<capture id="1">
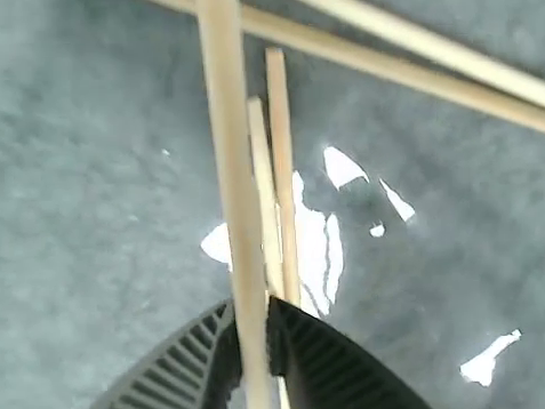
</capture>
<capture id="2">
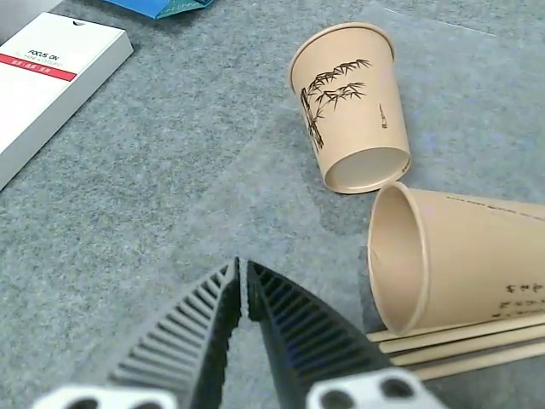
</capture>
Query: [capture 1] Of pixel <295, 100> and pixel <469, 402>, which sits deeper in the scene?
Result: pixel <469, 402>
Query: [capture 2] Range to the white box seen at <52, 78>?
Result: 31.4 cm
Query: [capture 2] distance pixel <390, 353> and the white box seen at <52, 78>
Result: 32.0 cm
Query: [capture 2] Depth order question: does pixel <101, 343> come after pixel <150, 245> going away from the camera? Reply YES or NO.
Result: NO
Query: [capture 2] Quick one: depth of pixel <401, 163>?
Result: 23.3 cm
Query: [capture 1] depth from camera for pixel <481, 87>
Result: 15.2 cm
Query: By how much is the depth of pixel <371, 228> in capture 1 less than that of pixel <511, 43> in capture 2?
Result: 15.8 cm
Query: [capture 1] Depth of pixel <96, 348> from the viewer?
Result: 19.1 cm
